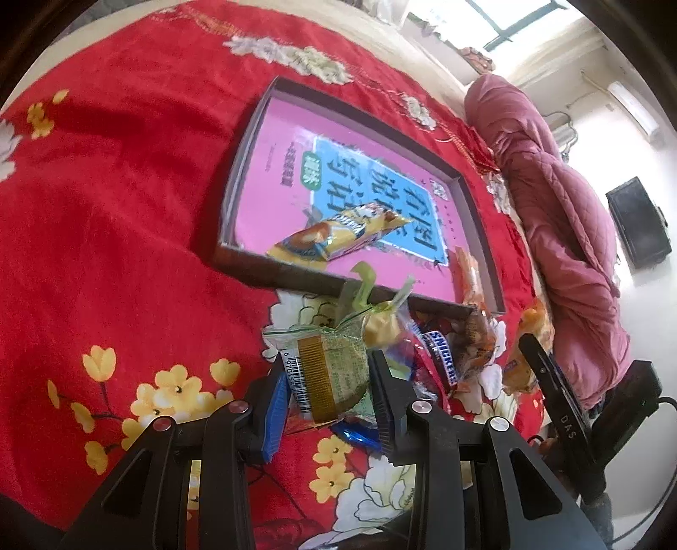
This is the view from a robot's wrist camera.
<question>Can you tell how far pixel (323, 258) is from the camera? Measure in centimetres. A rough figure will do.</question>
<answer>16</answer>
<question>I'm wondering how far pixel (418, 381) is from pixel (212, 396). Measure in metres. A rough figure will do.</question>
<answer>0.14</answer>
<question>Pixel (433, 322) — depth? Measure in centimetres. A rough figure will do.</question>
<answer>22</answer>
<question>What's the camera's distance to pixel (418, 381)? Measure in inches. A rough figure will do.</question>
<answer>7</answer>
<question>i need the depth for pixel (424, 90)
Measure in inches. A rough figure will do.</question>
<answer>19</answer>
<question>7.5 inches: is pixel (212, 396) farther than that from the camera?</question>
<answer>no</answer>
